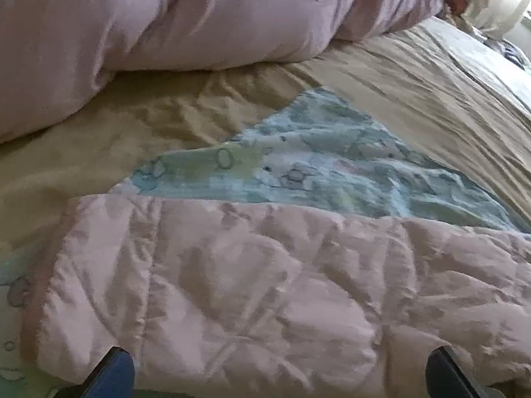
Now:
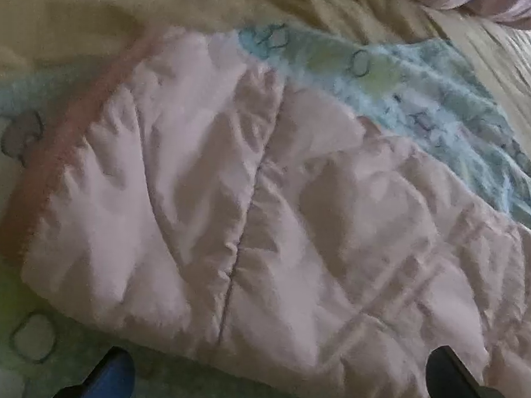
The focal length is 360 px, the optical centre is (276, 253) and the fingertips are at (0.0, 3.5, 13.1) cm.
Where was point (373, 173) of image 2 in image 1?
[229, 244]
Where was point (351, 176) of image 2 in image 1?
[210, 254]
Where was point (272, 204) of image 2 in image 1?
[160, 290]
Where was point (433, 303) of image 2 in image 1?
[290, 313]
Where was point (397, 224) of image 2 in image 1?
[254, 271]
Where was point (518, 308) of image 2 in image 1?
[407, 288]
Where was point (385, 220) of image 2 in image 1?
[242, 272]
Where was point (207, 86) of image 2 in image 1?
[109, 232]
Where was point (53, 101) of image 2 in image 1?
[31, 267]
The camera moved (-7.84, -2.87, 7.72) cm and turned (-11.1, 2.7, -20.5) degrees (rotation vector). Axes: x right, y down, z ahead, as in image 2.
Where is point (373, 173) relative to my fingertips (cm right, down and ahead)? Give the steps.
Match in image 1: (229, 244)
Lens distortion: small
Without the rotation = (229, 244) rotated by (11.1, -2.7, 20.5) degrees = (229, 154)
Parallax in x = 229 - 373 = -144 px
Pixels from centre = 229 - 276 = -47 px
Depth = (focal length · move right - pixels from centre · move ahead) / parallax = (360 · (-7.84) - (-47) · 7.72) / (-144) = (-2822.4 - (-362.84)) / (-144) = -2459.56 / (-144) = 17.1 cm
Right of the camera ≈ 4.8 cm
Down from the camera ≈ -4.0 cm
From the fingertips = (right, down, depth) - fingertips = (4.8, -4.0, 17.1) - (0.0, 3.5, 13.1) = (4.8, -7.5, 4.0) cm
Is that point where the fingertips would close? no
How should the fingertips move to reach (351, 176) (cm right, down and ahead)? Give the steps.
Match in image 1: (210, 254)
Lens distortion: small
Without the rotation = (210, 254) rotated by (11.1, -2.7, 20.5) degrees = (207, 157)
Parallax in x = 207 - 351 = -144 px
Pixels from centre = 207 - 276 = -69 px
Depth = (focal length · move right - pixels from centre · move ahead) / parallax = (360 · (-7.84) - (-69) · 7.72) / (-144) = (-2822.4 - (-532.68)) / (-144) = -2289.72 / (-144) = 15.9 cm
Right of the camera = (x - centre x) · depth / focal length = (351 - 276) · 15.9 / 360 = 3.3 cm
Down from the camera = (y - centre y) · depth / focal length = (176 - 253) · 15.9 / 360 = -3.4 cm
From the fingertips = (right, down, depth) - fingertips = (3.3, -3.4, 15.9) - (0.0, 3.5, 13.1) = (3.3, -6.9, 2.8) cm
Is that point where the fingertips would close? no
